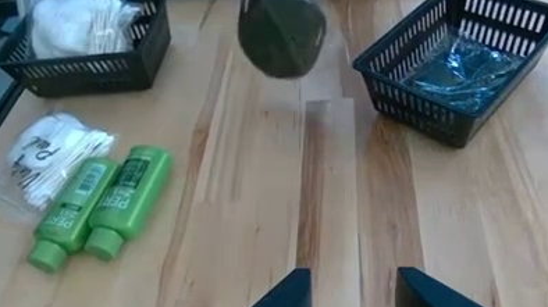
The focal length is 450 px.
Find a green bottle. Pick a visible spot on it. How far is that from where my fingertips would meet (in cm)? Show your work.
Where the fingertips would meet: pixel (361, 282), depth ≈ 10.9 cm
Green bottle: pixel (131, 196), depth ≈ 34.1 cm
Forward = object depth - fingertip depth = 34.1 - 10.9 = 23.2 cm
Right of the fingertips ≈ -15.2 cm
Down from the fingertips ≈ -2.6 cm
Straight-line distance = sqrt(forward^2 + right^2 + down^2) = sqrt(23.2^2 + (-15.2)^2 + (-2.6)^2) = 27.9 cm
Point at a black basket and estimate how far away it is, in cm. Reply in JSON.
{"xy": [511, 22], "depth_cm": 39.9}
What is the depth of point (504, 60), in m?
0.40
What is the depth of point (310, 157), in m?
0.38
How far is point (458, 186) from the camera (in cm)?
33.8
